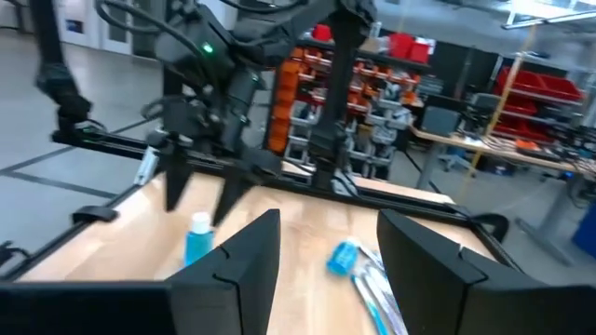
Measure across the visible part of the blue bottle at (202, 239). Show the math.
Actual span ≈ 3.3 cm
Endpoints: (186, 238), (212, 240)
Apparent span = √((212 - 186)² + (240 - 238)²) = 26 px
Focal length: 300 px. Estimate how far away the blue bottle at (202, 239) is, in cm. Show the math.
Depth = focal length × actual span / apparent span = 300 × 3.3 / 26 = 38.1 cm
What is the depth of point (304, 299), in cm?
40.6
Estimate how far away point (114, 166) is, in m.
2.422
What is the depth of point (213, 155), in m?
0.375
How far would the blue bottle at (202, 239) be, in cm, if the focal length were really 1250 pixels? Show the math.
Depth = focal length × actual span / apparent span = 1250 × 3.3 / 26 = 158.7 cm
